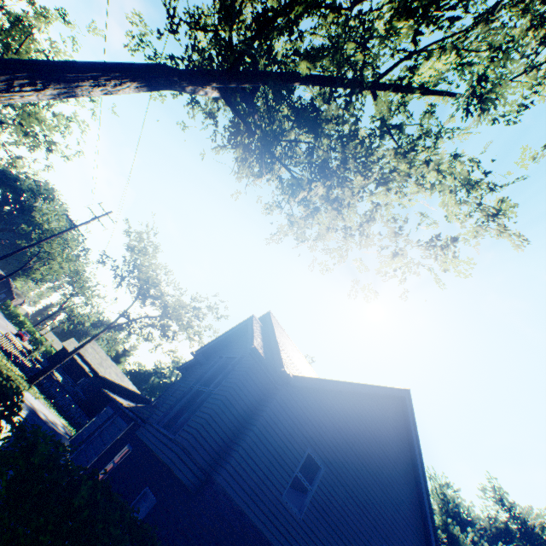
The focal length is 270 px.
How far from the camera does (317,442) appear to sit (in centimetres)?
936

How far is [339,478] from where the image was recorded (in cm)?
953

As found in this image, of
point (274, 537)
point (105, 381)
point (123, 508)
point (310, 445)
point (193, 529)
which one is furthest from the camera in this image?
point (105, 381)

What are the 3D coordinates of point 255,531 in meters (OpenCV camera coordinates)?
(-0.48, 7.05, 7.43)

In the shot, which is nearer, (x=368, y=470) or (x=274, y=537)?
(x=274, y=537)

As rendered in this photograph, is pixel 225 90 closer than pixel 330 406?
Yes

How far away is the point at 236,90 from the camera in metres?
7.94

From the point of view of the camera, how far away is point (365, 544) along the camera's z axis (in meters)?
9.45

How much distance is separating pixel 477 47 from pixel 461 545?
38.2m

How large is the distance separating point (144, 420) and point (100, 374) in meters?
26.8

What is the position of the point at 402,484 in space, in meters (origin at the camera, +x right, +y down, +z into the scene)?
(5.35, 8.74, 11.30)

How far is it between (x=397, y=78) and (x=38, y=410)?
2738 centimetres

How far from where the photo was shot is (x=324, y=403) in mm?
9961

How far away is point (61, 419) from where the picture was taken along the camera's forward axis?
951 inches

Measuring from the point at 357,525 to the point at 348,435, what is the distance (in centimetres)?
275

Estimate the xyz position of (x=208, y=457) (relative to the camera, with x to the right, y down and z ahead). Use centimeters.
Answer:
(-182, 522, 771)

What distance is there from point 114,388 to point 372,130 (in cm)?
3824

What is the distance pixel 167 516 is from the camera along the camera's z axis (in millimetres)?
7148

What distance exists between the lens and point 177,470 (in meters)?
7.20

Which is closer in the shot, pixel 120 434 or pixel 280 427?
pixel 280 427

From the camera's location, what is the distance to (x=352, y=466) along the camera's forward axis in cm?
1000

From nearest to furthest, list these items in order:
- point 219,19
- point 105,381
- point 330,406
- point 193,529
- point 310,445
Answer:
point 219,19, point 193,529, point 310,445, point 330,406, point 105,381

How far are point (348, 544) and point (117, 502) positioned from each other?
8.87 meters
